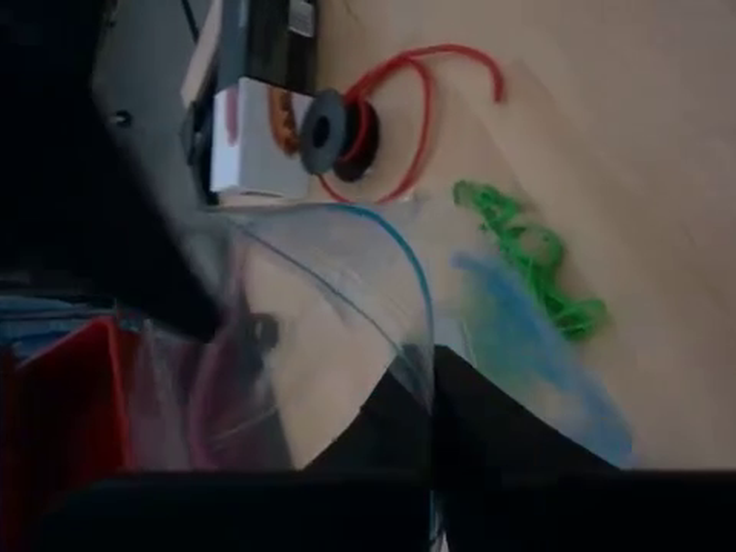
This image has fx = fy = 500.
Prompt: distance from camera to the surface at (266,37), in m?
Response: About 0.435 m.

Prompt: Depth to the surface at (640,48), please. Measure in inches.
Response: Looks like 9.3 in.

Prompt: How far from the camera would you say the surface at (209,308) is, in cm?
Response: The surface at (209,308) sits about 14.3 cm away.

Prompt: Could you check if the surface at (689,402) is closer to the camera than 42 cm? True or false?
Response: true

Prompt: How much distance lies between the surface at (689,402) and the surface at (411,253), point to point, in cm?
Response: About 19.6 cm.

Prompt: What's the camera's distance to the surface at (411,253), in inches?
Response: It's about 14.0 in away.

